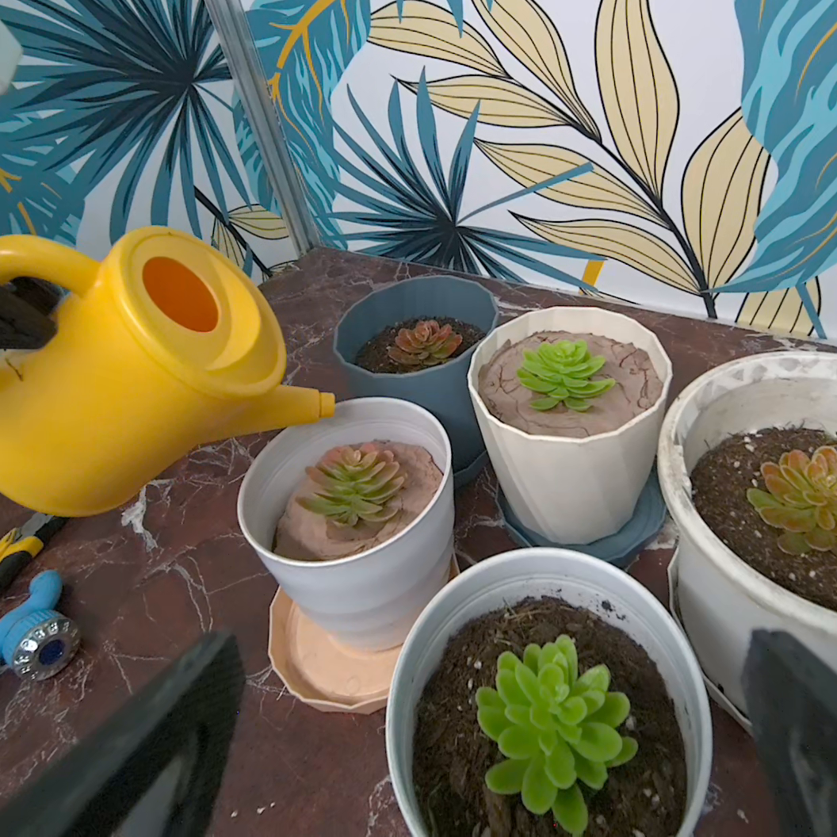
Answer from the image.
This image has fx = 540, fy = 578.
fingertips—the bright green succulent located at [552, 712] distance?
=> Around 14.4 cm.
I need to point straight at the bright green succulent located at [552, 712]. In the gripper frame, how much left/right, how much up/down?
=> Right by 2.4 cm, down by 12.5 cm.
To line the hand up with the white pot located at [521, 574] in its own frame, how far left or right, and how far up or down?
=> Right by 1.4 cm, down by 12.9 cm.
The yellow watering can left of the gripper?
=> Yes.
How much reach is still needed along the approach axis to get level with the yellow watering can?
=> Around 14.2 cm.
